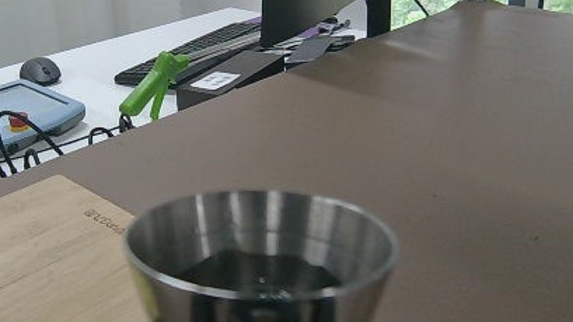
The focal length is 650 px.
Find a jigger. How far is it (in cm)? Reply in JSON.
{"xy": [259, 283], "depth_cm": 12.8}
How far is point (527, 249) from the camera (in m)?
0.516
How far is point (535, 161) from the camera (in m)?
0.656
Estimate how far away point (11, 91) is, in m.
1.166
